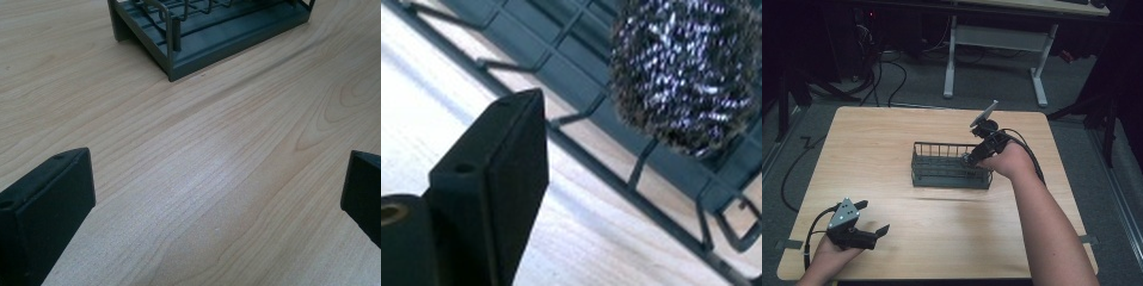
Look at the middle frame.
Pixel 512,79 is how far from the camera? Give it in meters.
0.233m
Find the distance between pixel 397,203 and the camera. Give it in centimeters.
7.5cm
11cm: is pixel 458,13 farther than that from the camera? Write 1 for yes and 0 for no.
1
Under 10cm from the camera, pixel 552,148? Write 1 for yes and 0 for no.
0
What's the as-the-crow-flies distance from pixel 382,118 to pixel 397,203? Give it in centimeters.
18.9cm
